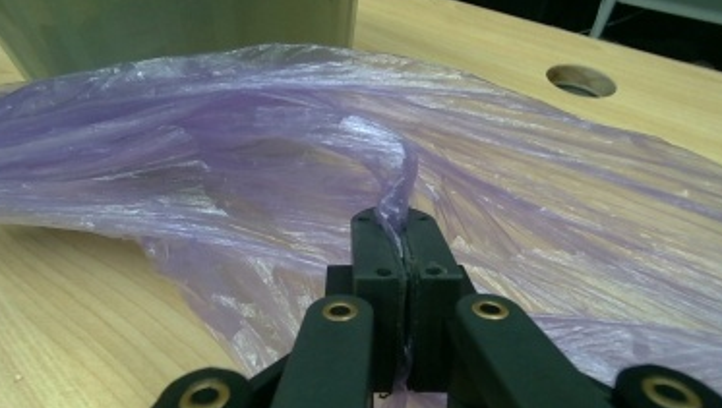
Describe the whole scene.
A black gripper is pinching a crumpled, see-through purple plastic sheet or bag spread over a light wood surface. A greenish container stands behind it at the upper left, and there is a round hole in the surface at the upper right.
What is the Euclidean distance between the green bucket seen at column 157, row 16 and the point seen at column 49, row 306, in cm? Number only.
12.4
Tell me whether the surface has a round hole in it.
Yes, there is a round hole in the wooden surface.
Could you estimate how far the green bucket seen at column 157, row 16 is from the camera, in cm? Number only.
16.2
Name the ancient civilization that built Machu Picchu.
The Inca
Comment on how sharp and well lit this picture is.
The picture is a little soft and grainy, with fairly even indoor light and some shiny highlights.
